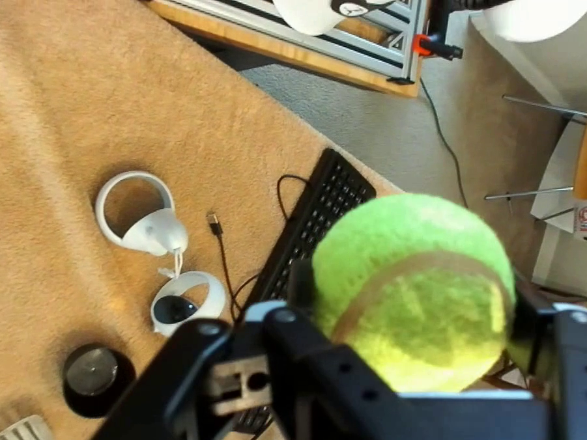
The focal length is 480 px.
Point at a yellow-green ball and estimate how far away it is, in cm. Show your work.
Location: (427, 336)
Opposite edges: (337, 222), (499, 355)
Size in the image = √((499 − 337)² + (355 − 222)²) = 210 px
Real size ≈ 6.2 cm
Depth = focal length × real size / size in the image = 480 × 6.2 / 210 = 14.2 cm
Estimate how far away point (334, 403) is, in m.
0.085
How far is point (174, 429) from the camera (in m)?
0.086
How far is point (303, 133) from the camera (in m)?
0.732
